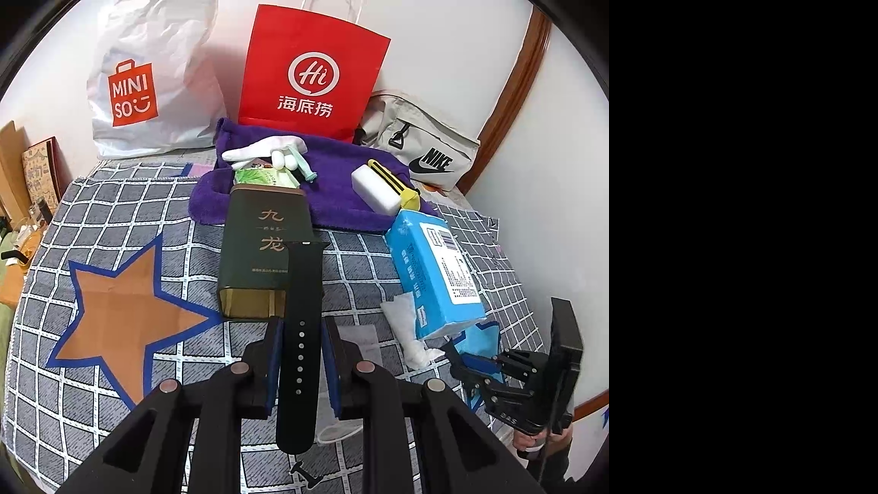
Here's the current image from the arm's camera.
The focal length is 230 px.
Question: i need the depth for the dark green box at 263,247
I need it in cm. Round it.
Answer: approximately 18 cm

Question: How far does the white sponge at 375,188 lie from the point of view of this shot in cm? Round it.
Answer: approximately 31 cm

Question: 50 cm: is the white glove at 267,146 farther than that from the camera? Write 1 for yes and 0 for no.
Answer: 0

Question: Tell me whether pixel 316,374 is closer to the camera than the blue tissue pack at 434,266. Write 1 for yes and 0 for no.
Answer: 1

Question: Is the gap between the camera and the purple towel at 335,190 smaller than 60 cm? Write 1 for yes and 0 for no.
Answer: 1

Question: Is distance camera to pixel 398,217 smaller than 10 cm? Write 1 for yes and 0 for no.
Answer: 0

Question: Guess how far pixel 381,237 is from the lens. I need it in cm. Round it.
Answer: approximately 32 cm

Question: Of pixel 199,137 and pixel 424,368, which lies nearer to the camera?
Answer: pixel 424,368

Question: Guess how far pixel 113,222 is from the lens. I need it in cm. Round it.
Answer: approximately 22 cm

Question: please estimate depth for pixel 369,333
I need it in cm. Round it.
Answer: approximately 23 cm

